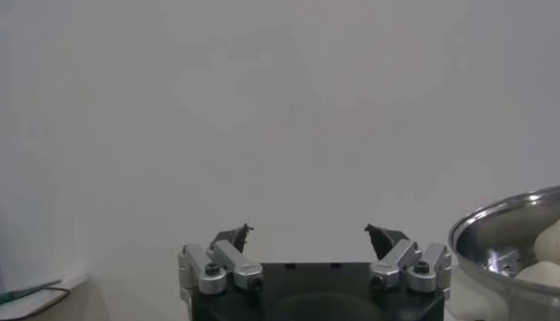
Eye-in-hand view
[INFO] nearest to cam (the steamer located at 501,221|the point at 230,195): steamer located at 501,221
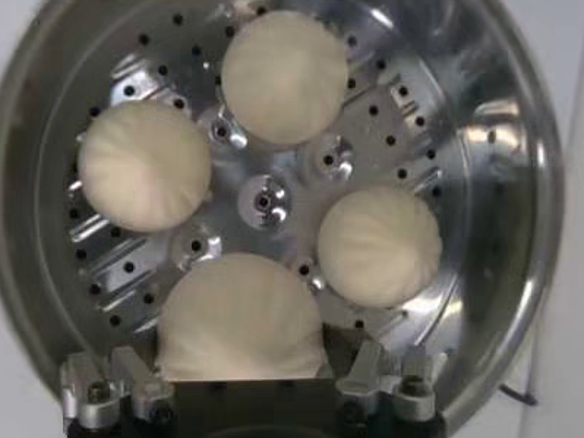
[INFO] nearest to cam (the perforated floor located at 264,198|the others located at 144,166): others
